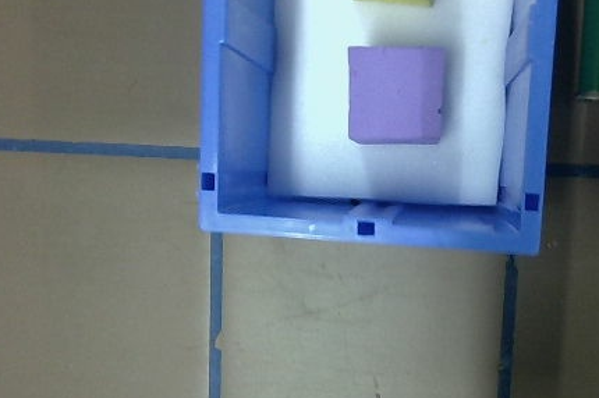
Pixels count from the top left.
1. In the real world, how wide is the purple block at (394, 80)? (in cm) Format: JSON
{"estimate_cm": 6.7}
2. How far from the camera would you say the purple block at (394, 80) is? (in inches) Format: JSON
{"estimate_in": 18.1}
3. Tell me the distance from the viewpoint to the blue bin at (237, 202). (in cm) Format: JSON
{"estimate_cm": 46.7}
